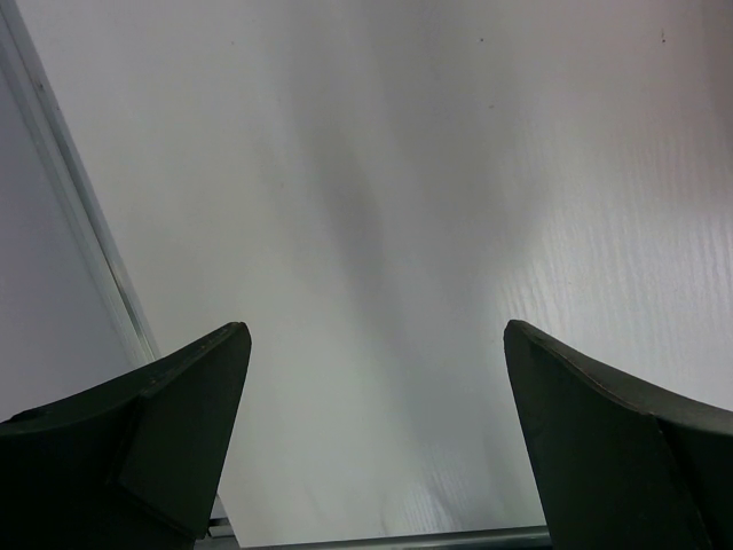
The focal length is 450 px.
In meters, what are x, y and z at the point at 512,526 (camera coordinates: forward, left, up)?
(0.299, -0.095, -0.169)

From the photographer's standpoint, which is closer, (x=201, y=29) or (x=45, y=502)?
(x=45, y=502)

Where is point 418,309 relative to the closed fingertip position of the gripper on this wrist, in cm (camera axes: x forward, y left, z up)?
(12.5, -2.7, -0.2)

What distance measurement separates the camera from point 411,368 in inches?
11.23

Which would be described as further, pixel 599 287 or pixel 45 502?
pixel 599 287

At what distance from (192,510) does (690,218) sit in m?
0.256

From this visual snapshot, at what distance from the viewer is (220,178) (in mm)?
281

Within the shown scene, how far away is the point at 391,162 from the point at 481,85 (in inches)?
2.46

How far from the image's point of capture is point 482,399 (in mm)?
280

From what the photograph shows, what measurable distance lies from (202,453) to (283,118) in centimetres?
20.4

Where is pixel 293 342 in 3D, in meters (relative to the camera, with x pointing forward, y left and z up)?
(0.300, 0.053, -0.044)

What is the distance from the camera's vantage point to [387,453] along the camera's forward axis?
30.6 cm

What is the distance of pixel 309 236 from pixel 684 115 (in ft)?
0.686

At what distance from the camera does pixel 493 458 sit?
28.9 centimetres

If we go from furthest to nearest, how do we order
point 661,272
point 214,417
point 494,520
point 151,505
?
point 494,520 > point 661,272 > point 214,417 > point 151,505

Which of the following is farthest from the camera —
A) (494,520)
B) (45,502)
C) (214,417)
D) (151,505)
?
(494,520)

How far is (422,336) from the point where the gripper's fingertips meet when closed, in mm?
134

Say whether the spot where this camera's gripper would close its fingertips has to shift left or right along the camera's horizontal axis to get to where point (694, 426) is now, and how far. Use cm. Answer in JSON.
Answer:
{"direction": "right", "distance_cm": 4.5}

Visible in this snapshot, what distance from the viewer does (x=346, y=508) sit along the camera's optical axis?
325mm

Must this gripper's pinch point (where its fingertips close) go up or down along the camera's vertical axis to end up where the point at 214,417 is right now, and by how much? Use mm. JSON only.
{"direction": "down", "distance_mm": 19}

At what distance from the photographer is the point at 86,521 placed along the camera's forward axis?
7.0 cm

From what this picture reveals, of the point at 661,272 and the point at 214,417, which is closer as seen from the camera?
the point at 214,417

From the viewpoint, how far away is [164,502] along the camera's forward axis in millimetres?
92

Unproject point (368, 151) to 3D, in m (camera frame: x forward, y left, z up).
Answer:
(0.256, 0.002, 0.071)

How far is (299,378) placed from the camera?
0.306m

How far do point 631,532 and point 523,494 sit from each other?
24.4 cm

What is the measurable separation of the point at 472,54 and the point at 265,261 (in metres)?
0.171
